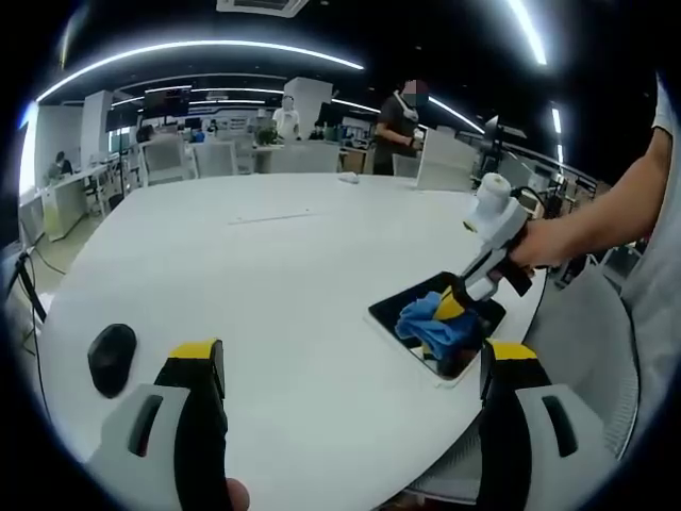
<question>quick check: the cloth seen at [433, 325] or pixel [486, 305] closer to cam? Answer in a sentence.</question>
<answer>Between pixel [486, 305] and the cloth seen at [433, 325], the nearer to the camera turns out to be the cloth seen at [433, 325].</answer>
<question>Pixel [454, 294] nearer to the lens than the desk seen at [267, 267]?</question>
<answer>yes</answer>
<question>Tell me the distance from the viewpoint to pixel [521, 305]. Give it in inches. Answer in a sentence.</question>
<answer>In camera coordinates, pixel [521, 305] has a depth of 16.1 in.</answer>
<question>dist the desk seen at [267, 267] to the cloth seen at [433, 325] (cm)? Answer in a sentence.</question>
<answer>Measured in 3D, the distance from the desk seen at [267, 267] to the cloth seen at [433, 325] is 31.1 cm.</answer>
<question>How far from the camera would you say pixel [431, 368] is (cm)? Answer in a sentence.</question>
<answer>Pixel [431, 368] appears at a camera distance of 25.3 cm.</answer>
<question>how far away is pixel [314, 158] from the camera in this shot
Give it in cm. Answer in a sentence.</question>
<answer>Pixel [314, 158] has a depth from the camera of 199.8 cm.</answer>
